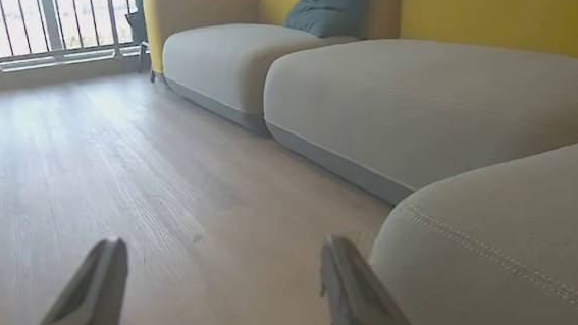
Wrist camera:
Q1. Report the depth value at the point at (291, 157).
[A] 18 cm
[B] 39 cm
[C] 82 cm
[D] 174 cm
A1. [D]

Q2. please estimate depth for the point at (335, 218)
[A] 241 cm
[B] 131 cm
A2. [B]

Q3. How far away does the point at (22, 16) sit from the point where this was shot?
[A] 632 cm
[B] 911 cm
[C] 439 cm
[D] 305 cm
A3. [D]

